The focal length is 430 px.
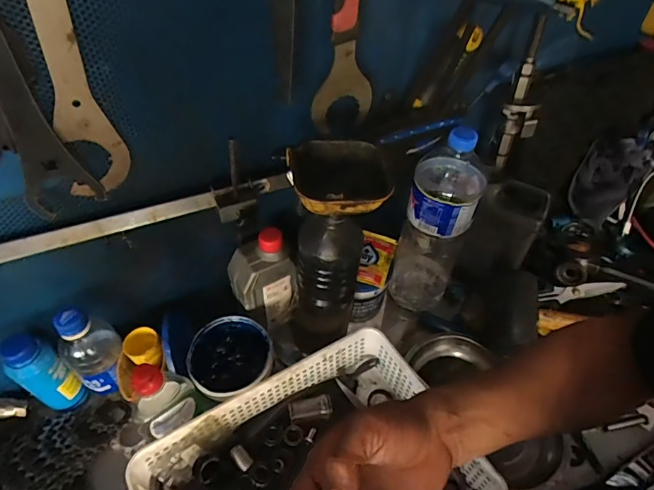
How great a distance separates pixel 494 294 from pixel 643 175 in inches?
13.40

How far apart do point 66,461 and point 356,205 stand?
45.4 cm

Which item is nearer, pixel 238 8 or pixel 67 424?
pixel 238 8

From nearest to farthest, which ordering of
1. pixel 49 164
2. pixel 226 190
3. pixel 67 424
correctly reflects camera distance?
pixel 49 164, pixel 226 190, pixel 67 424

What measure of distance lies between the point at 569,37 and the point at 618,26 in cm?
11.5

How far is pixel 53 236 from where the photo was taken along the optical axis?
0.414 metres

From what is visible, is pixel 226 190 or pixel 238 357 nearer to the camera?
pixel 226 190

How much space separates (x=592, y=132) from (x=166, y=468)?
80.1 centimetres

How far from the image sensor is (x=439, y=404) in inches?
13.85

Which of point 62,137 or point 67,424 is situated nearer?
point 62,137

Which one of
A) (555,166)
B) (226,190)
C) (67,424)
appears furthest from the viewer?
(555,166)

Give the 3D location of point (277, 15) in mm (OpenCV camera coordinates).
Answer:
(-44, -204, 384)

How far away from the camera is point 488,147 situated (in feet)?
2.194

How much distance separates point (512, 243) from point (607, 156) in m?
0.251

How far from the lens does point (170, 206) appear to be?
1.500 ft

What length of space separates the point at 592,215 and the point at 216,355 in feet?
2.148

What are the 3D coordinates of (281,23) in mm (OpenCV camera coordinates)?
(-41, -199, 389)

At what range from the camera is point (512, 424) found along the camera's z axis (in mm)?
361

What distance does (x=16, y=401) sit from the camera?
21.77 inches

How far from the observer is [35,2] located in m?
0.311

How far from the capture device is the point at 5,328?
48.6cm

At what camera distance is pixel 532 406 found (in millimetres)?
367

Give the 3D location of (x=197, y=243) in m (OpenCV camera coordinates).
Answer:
(-0.157, -0.001, 0.524)
